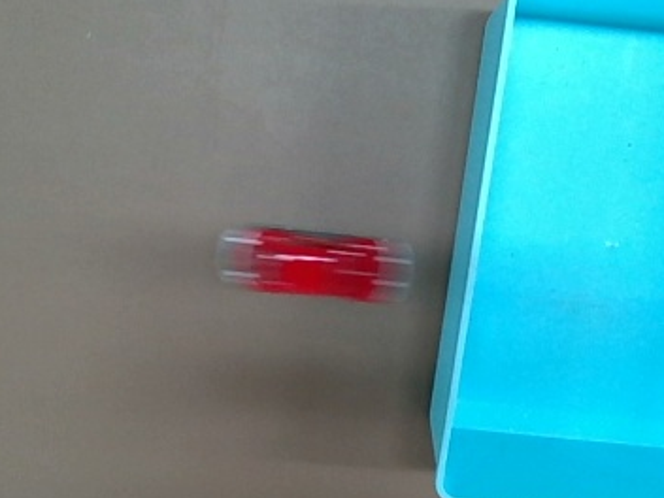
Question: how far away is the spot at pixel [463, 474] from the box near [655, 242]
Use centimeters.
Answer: Looks like 22 centimetres.

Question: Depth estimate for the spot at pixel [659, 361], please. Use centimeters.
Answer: 55 centimetres or so.

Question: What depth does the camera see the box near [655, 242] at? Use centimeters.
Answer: About 53 centimetres from the camera.

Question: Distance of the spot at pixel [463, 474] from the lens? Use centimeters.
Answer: About 48 centimetres from the camera.

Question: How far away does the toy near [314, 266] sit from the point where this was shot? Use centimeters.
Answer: Around 49 centimetres.

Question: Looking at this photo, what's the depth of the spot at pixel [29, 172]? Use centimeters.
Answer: It's 52 centimetres away.

